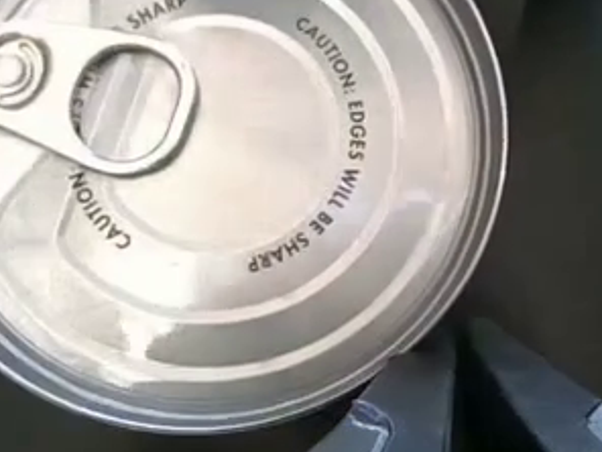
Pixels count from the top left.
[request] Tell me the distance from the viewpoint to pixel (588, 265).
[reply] 0.119 metres
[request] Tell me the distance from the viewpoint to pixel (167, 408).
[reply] 0.099 metres
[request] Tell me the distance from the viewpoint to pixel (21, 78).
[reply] 0.102 metres
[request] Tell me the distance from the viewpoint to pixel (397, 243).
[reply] 0.097 metres
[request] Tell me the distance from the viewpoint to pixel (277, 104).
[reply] 0.100 metres
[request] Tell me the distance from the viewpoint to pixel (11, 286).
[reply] 0.101 metres
